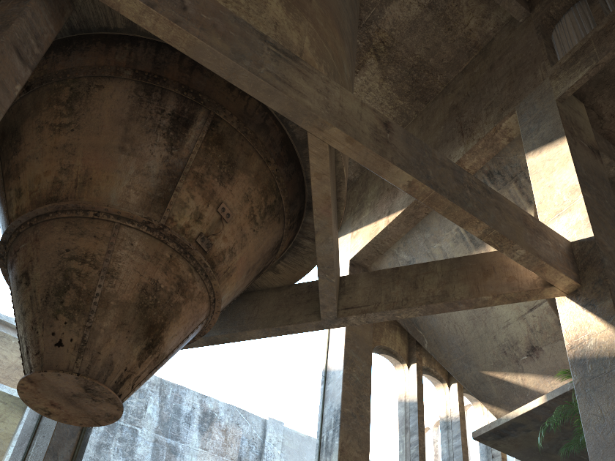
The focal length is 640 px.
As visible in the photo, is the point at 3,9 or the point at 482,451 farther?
the point at 482,451

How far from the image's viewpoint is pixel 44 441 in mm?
7161

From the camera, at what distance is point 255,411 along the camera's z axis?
26.5 m

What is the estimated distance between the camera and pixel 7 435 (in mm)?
41750

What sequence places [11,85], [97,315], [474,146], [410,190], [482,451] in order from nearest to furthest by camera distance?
[11,85] < [97,315] < [410,190] < [474,146] < [482,451]

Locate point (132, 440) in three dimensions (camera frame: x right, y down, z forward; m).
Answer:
(-12.29, 14.66, 44.02)

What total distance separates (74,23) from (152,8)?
121cm

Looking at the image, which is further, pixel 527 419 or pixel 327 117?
pixel 527 419

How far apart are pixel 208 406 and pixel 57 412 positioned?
4725cm

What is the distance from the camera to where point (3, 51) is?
15.4ft

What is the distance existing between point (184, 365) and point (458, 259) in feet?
65.8

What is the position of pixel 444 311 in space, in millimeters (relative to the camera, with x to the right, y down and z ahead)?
(1517, 889, 7021)

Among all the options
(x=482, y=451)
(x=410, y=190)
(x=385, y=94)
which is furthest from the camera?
(x=482, y=451)

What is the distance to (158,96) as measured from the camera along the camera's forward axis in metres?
5.72

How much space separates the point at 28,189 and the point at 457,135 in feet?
22.9

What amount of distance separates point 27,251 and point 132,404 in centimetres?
4424

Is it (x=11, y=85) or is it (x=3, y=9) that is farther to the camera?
(x=3, y=9)

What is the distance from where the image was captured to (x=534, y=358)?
378 inches

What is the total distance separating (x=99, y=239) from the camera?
17.2 ft

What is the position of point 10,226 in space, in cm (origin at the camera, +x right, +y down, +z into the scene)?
(-248, -2, 551)

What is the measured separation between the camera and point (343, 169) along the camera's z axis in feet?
21.8

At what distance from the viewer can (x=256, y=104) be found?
6150 mm

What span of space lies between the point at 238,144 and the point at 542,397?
595 centimetres
